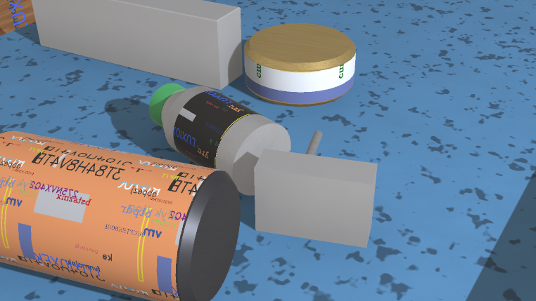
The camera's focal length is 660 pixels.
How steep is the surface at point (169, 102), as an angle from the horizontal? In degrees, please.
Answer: 48 degrees
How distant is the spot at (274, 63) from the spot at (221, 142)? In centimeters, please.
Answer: 11.8 cm
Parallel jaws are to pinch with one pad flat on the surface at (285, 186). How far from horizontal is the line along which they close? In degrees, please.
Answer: 0 degrees
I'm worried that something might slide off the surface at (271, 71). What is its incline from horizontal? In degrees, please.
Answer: 89 degrees
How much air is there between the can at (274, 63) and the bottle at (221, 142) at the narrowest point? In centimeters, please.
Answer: 5.7 cm
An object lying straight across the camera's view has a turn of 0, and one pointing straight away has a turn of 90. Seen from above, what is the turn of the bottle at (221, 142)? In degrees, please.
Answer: 48 degrees
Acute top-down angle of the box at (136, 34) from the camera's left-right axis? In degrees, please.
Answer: 29 degrees
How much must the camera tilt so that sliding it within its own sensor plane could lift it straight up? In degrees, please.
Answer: 32 degrees
